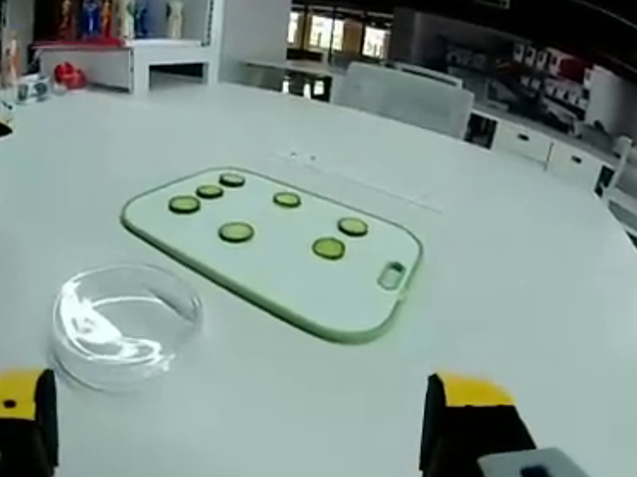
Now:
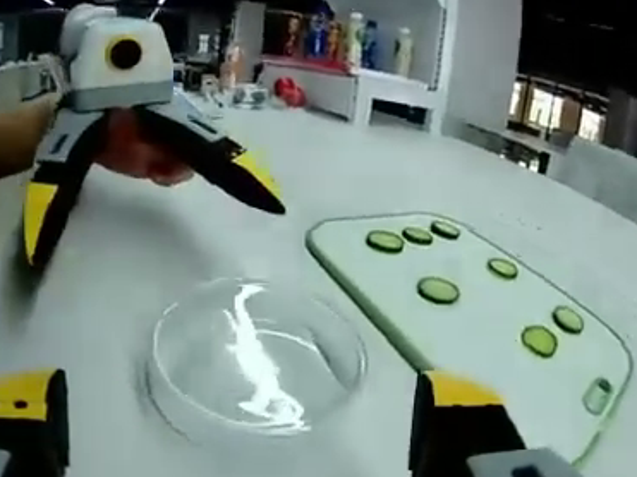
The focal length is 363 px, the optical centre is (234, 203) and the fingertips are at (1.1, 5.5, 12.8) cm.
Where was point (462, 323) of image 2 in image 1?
[261, 252]
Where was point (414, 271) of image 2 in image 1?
[213, 222]
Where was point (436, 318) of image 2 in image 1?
[240, 253]
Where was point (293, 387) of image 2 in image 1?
[152, 333]
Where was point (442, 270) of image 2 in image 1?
[235, 215]
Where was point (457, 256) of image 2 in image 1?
[246, 200]
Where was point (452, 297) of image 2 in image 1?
[248, 234]
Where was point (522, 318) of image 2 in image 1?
[311, 234]
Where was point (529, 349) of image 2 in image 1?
[320, 256]
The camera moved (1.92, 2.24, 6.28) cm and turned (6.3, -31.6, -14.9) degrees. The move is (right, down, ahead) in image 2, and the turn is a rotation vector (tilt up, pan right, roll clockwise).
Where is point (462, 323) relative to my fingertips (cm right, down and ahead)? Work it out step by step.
Match in image 1: (261, 252)
Lens distortion: too large to triangulate
Depth by eye: about 19.7 cm
Right of the camera: about 15.1 cm
Down from the camera: about 8.0 cm
From the fingertips = (right, down, depth) - fingertips = (15.1, 8.0, 19.7) - (1.1, 5.5, 12.8) = (14.0, 2.5, 6.9) cm
Would closing now pinch that exact spot? no
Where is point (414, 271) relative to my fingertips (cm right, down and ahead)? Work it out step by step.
Match in image 1: (213, 222)
Lens distortion: too large to triangulate
Depth by eye: about 25.4 cm
Right of the camera: about 14.0 cm
Down from the camera: about 5.3 cm
From the fingertips = (right, down, depth) - fingertips = (14.0, 5.3, 25.4) - (1.1, 5.5, 12.8) = (12.9, -0.2, 12.6) cm
Would closing now pinch that exact spot? no
